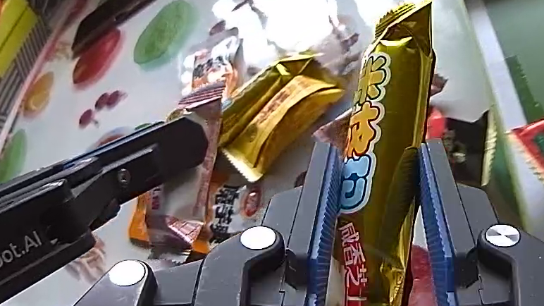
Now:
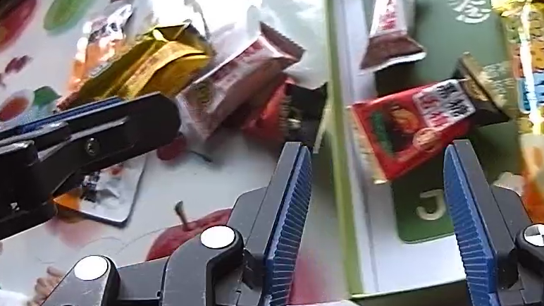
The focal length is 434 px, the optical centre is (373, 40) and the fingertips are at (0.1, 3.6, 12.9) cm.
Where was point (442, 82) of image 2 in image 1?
out of view
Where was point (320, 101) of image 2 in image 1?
[482, 132]
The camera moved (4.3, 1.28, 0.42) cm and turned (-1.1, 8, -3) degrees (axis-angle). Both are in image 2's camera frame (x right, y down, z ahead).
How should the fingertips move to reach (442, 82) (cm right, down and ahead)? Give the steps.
In image 1: out of view, so can't triangulate
Depth ≈ 18.1 cm
Right of the camera = (x - centre x) · depth / focal length = (442 - 373) · 18.1 / 434 = 2.9 cm
Down from the camera = (y - centre y) · depth / focal length = (82 - 40) · 18.1 / 434 = 1.8 cm
Offset = (right, down, depth) - fingertips = (2.9, 1.8, 18.1) - (0.1, 3.6, 12.9) = (2.8, -1.8, 5.2) cm
Between the fingers? no
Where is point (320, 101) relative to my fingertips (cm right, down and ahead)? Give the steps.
In image 1: (482, 132)
Lens distortion: small
Corrected for the turn = (482, 132) rotated by (1.1, -8, 3) degrees = (415, 125)
Disparity in x = 415 - 320 = 95 px
Pixels from centre = 415 - 373 = 42 px
Depth = (focal length · move right - pixels from centre · move ahead) / disparity = (434 · 4.3 - 42 · 0.42) / 95 = (1866.2 - 17.64) / 95 = 1848.56 / 95 = 19.5 cm
Right of the camera = (x - centre x) · depth / focal length = (320 - 373) · 19.5 / 434 = -2.4 cm
Down from the camera = (y - centre y) · depth / focal length = (101 - 40) · 19.5 / 434 = 2.7 cm
Offset = (right, down, depth) - fingertips = (-2.4, 2.7, 19.5) - (0.1, 3.6, 12.9) = (-2.5, -0.9, 6.6) cm
Between the fingers? no
